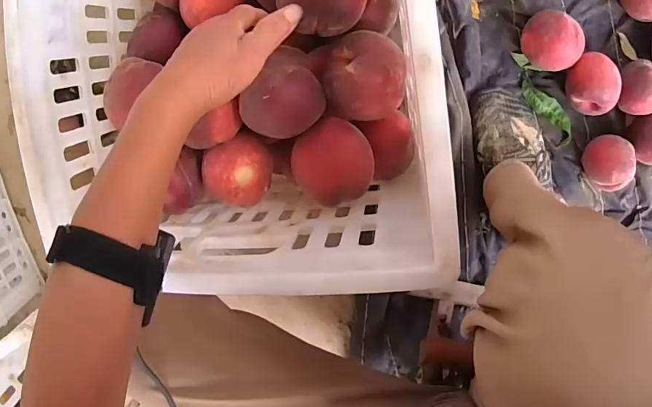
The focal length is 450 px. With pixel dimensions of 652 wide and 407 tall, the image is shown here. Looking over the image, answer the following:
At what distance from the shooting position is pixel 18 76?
0.971ft

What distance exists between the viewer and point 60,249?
0.211 metres

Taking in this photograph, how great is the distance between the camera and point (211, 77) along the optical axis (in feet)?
0.887

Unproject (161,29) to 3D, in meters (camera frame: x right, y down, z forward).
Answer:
(-0.181, -0.178, 0.433)

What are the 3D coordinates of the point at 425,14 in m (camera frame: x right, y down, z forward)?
(0.057, -0.110, 0.242)

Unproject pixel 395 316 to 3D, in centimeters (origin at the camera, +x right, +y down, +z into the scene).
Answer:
(9.9, 17.0, 64.9)

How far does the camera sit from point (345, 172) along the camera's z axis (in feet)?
1.309

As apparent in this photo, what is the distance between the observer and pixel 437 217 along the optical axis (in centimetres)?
28.5

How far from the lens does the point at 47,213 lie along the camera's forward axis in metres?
0.336

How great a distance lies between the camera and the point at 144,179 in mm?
241

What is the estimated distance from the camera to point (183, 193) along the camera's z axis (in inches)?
17.27

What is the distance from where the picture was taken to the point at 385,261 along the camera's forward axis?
31.4 cm
